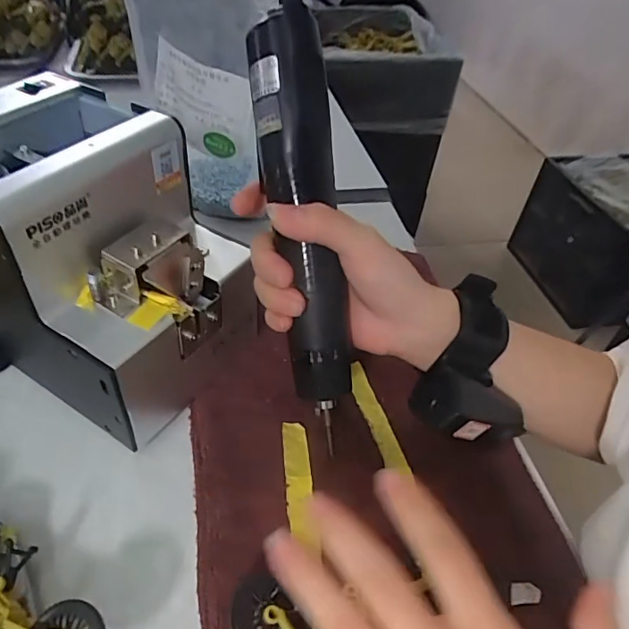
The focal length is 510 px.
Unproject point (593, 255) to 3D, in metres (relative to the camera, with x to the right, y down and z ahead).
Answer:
(0.767, -0.157, 1.518)

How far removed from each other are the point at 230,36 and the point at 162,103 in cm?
13.2

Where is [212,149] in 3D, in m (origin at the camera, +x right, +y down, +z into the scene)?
(-0.089, -0.139, 0.444)

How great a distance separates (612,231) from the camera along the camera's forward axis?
1497mm

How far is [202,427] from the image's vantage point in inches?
12.04

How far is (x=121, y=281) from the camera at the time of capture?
28.0 centimetres

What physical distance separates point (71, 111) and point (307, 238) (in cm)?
18.9

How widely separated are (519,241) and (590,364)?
1500mm

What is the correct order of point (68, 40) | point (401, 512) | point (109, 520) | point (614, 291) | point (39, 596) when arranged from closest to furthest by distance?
point (401, 512)
point (39, 596)
point (109, 520)
point (68, 40)
point (614, 291)

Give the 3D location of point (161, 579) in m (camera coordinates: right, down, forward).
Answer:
(-0.080, 0.139, 0.250)

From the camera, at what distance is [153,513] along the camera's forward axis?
277mm

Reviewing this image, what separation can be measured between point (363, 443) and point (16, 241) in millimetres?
223

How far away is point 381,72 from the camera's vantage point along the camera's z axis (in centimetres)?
120.3

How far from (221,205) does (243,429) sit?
0.240m

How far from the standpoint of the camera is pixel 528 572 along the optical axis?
26.9 cm

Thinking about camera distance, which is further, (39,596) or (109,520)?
(109,520)

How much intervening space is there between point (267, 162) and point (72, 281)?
12.5 centimetres

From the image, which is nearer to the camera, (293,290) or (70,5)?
(293,290)

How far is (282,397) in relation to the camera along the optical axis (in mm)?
332

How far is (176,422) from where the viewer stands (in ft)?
1.053

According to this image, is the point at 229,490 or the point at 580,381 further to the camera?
the point at 580,381

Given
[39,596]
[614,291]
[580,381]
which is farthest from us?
[614,291]

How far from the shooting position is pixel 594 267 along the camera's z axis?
150.9cm
